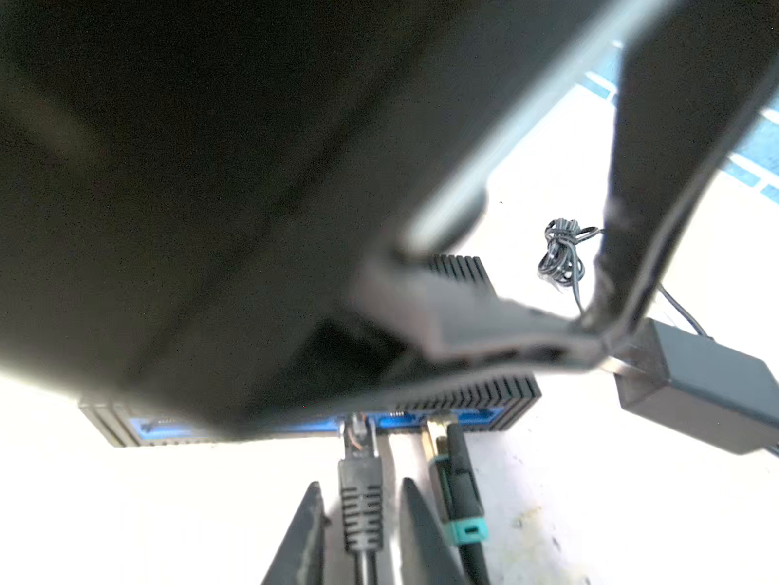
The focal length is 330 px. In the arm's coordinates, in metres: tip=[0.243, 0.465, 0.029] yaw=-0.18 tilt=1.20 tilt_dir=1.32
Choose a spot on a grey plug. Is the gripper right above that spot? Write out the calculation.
Grey plug: pixel (359, 501)
Where the gripper would land: (353, 495)
Error right in the picture ≈ 0.001 m
Error up in the picture ≈ -0.002 m
Picture right, in the arm's axes = (cos(yaw), sin(yaw)) = (cos(-0.18), sin(-0.18)) = (0.984, -0.179)
Picture up, in the arm's axes = (-sin(yaw), cos(yaw)) = (0.179, 0.984)
Move = error right · picture right + error up · picture up = 0.001 · (0.984, -0.179) + (-0.002) · (0.179, 0.984) = (0.001, -0.002) m
Target = tip + move = (0.243, 0.465) + (0.001, -0.002) = (0.244, 0.463) m
Length of the move = √(0.001² + (-0.002)²) = 0.002 m
Lined up (within 0.02 m)? 0.002 < 0.02, so yes
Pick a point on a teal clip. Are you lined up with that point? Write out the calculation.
Teal clip: pixel (470, 531)
Where the gripper would land: (353, 495)
Error right in the picture ≈ 0.034 m
Error up in the picture ≈ -0.007 m
Picture right, in the arm's axes = (cos(yaw), sin(yaw)) = (cos(-0.18), sin(-0.18)) = (0.984, -0.179)
Picture up, in the arm's axes = (-sin(yaw), cos(yaw)) = (0.179, 0.984)
Move = error right · picture right + error up · picture up = 0.034 · (0.984, -0.179) + (-0.007) · (0.179, 0.984) = (0.032, -0.013) m
Target = tip + move = (0.243, 0.465) + (0.032, -0.013) = (0.275, 0.452) m
Length of the move = √(0.032² + (-0.013)²) = 0.035 m
Lined up (within 0.02 m)? 0.035 ≥ 0.02, so no
